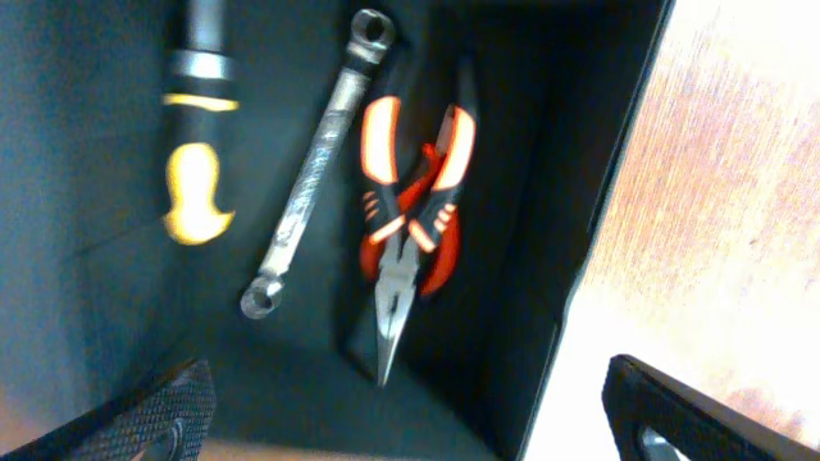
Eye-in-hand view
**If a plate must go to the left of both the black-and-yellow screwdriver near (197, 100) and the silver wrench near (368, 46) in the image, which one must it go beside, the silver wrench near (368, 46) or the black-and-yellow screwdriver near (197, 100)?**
The black-and-yellow screwdriver

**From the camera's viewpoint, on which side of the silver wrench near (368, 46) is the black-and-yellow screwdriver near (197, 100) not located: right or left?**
Right

